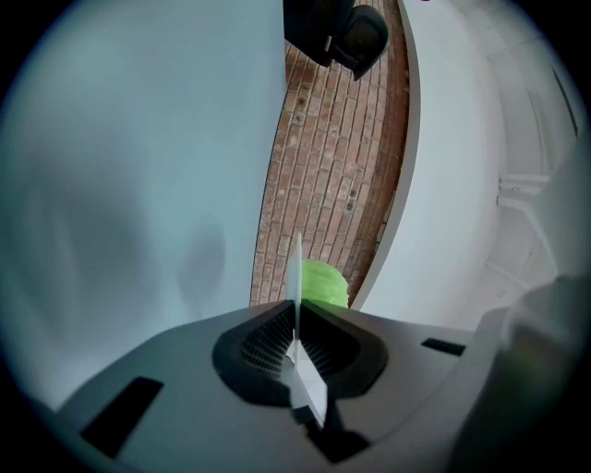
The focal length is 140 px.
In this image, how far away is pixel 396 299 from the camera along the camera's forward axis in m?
0.717

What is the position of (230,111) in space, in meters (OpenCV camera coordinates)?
(-0.109, -0.206, 0.176)

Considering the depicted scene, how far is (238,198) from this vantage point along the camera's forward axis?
1.111 feet

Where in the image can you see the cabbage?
[323,285]

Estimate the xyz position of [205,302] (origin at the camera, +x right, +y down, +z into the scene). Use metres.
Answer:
(-0.185, 0.142, 0.240)

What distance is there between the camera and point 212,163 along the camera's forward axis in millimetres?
186

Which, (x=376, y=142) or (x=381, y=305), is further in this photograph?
(x=381, y=305)

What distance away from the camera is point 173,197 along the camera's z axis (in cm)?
12.4

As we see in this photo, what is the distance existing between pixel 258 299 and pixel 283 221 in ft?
1.725

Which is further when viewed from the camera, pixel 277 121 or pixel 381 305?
pixel 381 305

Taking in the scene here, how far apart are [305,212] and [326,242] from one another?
19.5 centimetres

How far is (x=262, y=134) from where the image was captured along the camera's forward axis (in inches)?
15.21

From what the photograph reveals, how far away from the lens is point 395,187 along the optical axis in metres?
0.643

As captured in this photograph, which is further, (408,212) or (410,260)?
(410,260)

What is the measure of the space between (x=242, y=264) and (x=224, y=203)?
0.994ft

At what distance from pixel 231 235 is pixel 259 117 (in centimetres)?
32.8

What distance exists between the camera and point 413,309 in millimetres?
772

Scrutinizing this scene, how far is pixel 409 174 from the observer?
52.0 centimetres
